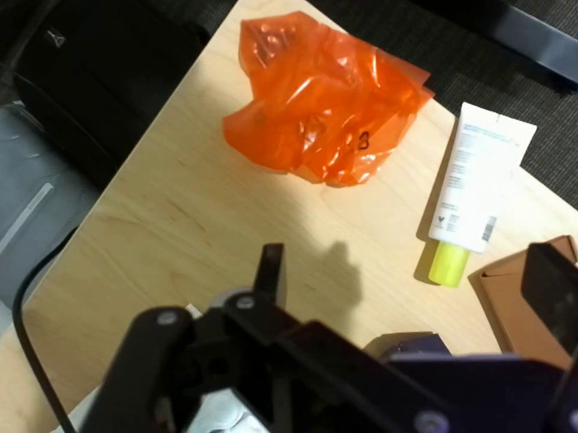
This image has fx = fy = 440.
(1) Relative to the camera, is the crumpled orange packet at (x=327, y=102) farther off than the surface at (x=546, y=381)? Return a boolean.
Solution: true
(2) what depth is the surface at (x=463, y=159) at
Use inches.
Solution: 11.6 inches, roughly.
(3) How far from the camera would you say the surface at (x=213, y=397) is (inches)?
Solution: Roughly 13.6 inches from the viewpoint.
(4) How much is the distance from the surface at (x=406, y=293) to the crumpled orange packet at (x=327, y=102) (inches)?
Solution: Straight line: 5.9 inches.
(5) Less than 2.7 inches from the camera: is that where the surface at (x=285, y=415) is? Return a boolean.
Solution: false
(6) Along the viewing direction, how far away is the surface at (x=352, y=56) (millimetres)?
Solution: Around 288 millimetres.
